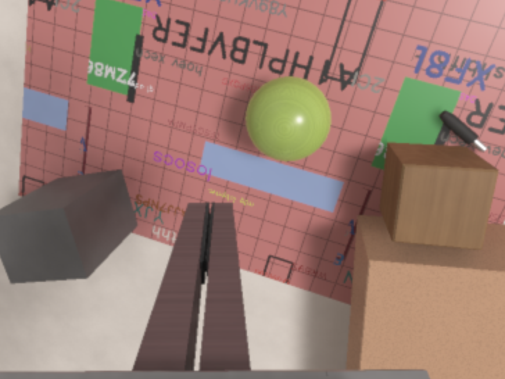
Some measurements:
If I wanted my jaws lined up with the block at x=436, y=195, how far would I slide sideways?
right: 12.7 centimetres

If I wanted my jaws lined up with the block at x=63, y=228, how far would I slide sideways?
left: 11.0 centimetres

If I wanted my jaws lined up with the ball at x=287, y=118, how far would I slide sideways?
right: 3.8 centimetres

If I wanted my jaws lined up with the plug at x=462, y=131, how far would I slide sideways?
right: 16.0 centimetres

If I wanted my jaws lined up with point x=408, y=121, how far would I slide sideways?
right: 12.9 centimetres

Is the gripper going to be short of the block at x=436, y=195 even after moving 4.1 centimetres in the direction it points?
yes

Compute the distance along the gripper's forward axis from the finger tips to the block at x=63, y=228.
about 8.6 centimetres

